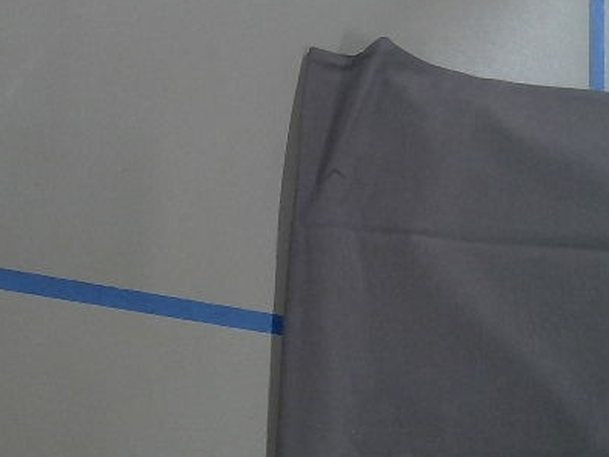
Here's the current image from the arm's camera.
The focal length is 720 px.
Given 0.5 m, is the spot at pixel 382,199 nearer the camera than that? Reply YES or NO.
Answer:
YES
Given 0.87 m, is the spot at pixel 519,166 nearer the camera than that? Reply YES or NO.
Answer:
YES
Given 0.6 m, is the spot at pixel 545,56 nearer the camera than that? Reply YES or NO.
Answer:
YES
Given 0.5 m, is the spot at pixel 133,310 nearer the camera than that? Reply YES or NO.
Answer:
YES
Given 0.7 m, is the spot at pixel 194,231 nearer the camera than that? Reply YES or NO.
Answer:
YES
